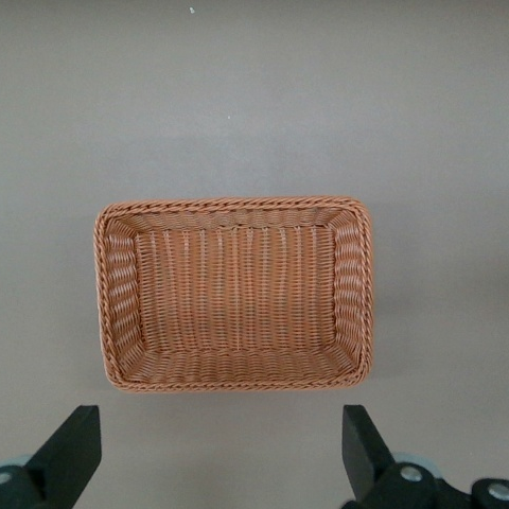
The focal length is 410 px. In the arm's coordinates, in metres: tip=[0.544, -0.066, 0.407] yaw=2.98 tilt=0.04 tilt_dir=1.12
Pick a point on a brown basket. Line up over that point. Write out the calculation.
Brown basket: pixel (233, 203)
Going straight down, the gripper lands at: (244, 266)
Error right in the picture ≈ -0.010 m
Error up in the picture ≈ 0.087 m
Picture right, in the arm's axes = (cos(yaw), sin(yaw)) = (cos(2.98), sin(2.98)) = (-0.987, 0.161)
Picture up, in the arm's axes = (-sin(yaw), cos(yaw)) = (-0.161, -0.987)
Move = error right × picture right + error up × picture up = -0.010 × (-0.987, 0.161) + 0.087 × (-0.161, -0.987) = (-0.004, -0.087) m
New position = tip + move = (0.544, -0.066) + (-0.004, -0.087) = (0.540, -0.153) m
Distance to move = √((-0.004)² + (-0.087)²) = 0.087 m
Lined up already (within 0.02 m)? 0.087 ≥ 0.02, so no
